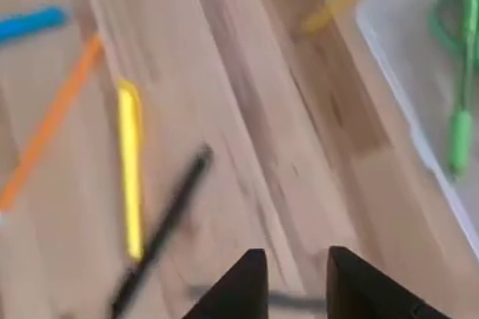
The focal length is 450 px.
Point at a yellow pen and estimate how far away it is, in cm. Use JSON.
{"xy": [127, 93], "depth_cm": 34.0}
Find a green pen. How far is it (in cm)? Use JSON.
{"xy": [471, 21], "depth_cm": 27.8}
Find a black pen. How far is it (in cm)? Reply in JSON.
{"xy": [130, 285], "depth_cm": 31.0}
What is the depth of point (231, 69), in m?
0.33
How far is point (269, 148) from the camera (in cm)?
31.4
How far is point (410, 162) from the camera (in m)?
0.29
